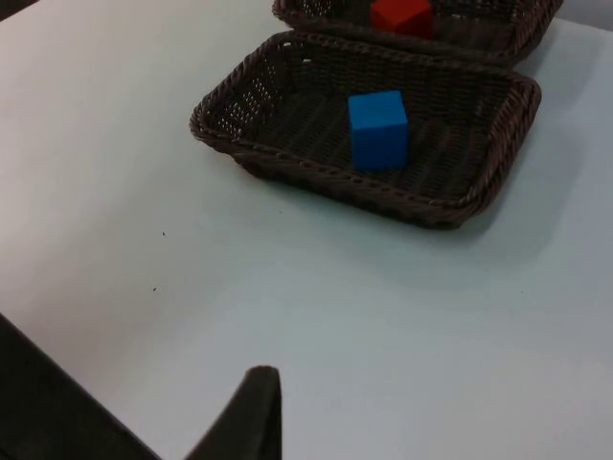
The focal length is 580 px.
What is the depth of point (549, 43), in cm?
68.1
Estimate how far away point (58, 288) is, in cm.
51.6
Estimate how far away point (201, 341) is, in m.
0.464
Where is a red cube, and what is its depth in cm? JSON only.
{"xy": [398, 16], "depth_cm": 62.8}
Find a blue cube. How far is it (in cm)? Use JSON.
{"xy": [377, 115], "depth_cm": 52.6}
